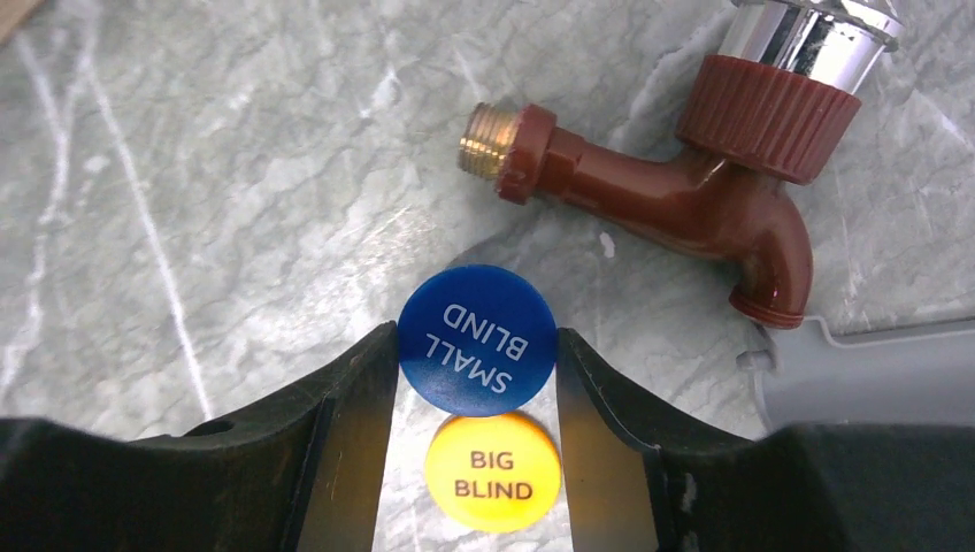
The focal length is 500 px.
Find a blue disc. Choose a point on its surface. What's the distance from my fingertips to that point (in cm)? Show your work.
Where the fingertips would meet: pixel (477, 336), depth ≈ 14.9 cm
Blue disc: pixel (477, 346), depth ≈ 14.7 cm
Forward = object depth − fingertip depth = 14.7 − 14.9 = -0.2 cm
Right of the fingertips ≈ 0.0 cm
Down from the fingertips ≈ 0.3 cm
Straight-line distance = √(forward² + right² + down²) = √((-0.2)² + 0.0² + 0.3²) = 0.4 cm
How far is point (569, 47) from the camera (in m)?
0.14
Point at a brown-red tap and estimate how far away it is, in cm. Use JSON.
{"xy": [680, 196], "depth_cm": 13.1}
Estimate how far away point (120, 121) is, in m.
0.17
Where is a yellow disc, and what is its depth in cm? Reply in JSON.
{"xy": [492, 472], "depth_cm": 17.8}
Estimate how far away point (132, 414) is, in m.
0.19
